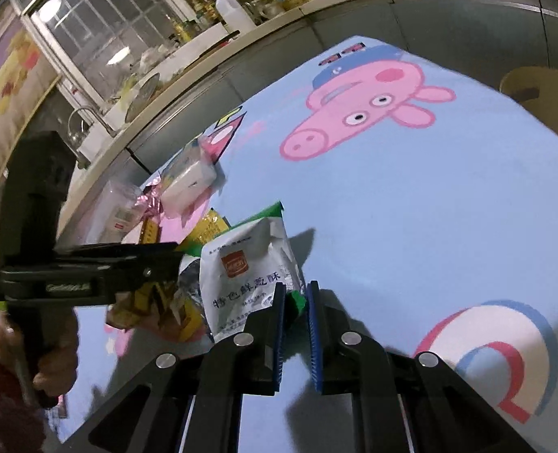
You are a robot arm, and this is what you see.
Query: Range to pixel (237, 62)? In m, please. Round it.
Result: Around 0.68 m
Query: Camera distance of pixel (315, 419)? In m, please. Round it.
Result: Around 0.09 m
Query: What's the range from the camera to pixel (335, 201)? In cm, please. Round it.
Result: Around 16 cm
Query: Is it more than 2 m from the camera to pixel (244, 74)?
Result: No
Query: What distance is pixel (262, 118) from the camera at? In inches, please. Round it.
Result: Around 12 in
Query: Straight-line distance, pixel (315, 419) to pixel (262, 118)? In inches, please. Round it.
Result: Around 13 in
